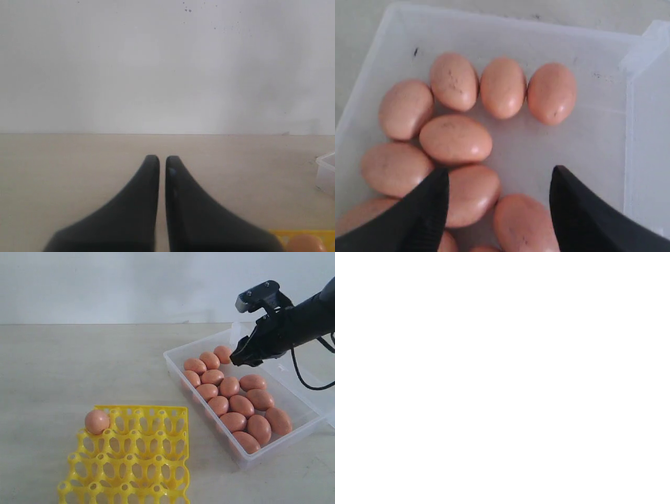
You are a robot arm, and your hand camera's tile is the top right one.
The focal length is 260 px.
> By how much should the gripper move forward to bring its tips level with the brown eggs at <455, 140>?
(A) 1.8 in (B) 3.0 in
B
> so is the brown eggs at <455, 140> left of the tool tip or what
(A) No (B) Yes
B
